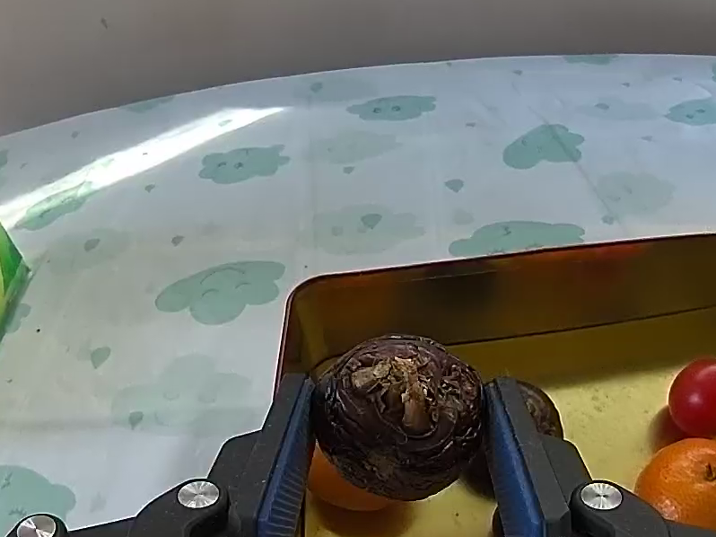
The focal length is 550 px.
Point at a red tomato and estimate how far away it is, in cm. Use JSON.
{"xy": [706, 393], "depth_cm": 17.7}
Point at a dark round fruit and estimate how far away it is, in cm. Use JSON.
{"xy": [397, 418], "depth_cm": 10.4}
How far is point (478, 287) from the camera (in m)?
0.214
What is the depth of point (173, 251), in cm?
30.0
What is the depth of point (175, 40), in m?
0.558
